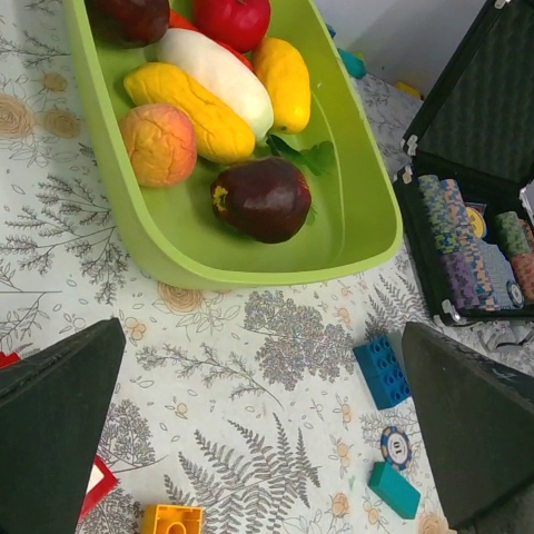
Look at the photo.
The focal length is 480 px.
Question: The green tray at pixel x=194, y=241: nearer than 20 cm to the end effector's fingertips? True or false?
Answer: False

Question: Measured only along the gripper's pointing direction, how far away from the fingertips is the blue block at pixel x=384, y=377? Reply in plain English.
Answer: The approach depth from the fingertips to the blue block at pixel x=384, y=377 is about 13.3 cm.

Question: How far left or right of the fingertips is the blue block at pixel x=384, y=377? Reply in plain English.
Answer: In the left-right direction, the blue block at pixel x=384, y=377 is displaced from the claw by 11.3 cm to the right.

